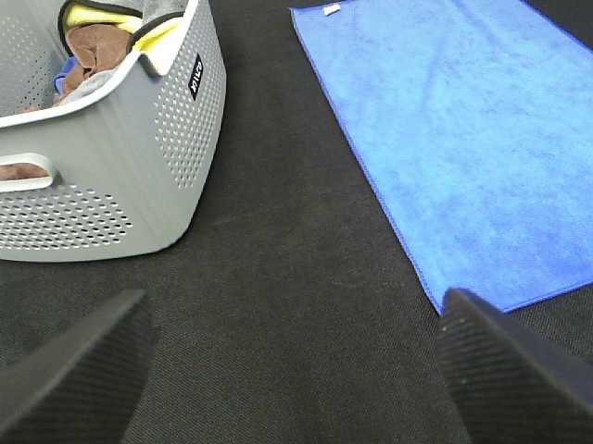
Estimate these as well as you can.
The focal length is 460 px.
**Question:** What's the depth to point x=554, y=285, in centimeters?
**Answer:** approximately 38.5 cm

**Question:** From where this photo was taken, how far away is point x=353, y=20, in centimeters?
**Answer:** approximately 70.7 cm

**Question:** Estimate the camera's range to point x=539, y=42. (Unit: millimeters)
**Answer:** approximately 605 mm

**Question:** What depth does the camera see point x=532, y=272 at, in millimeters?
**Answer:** approximately 396 mm

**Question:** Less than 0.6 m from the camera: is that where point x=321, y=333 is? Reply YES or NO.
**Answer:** YES

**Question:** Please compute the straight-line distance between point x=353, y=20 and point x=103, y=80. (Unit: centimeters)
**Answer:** approximately 38.4 cm

